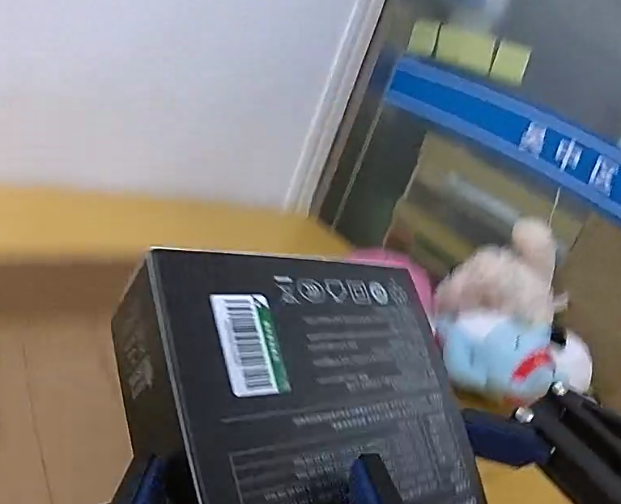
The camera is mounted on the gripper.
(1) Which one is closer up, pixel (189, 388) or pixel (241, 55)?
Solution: Pixel (189, 388)
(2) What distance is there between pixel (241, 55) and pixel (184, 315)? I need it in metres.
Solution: 0.930 metres
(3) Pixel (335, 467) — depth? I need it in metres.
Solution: 0.115 metres
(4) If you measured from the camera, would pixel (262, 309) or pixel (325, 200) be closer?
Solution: Pixel (262, 309)
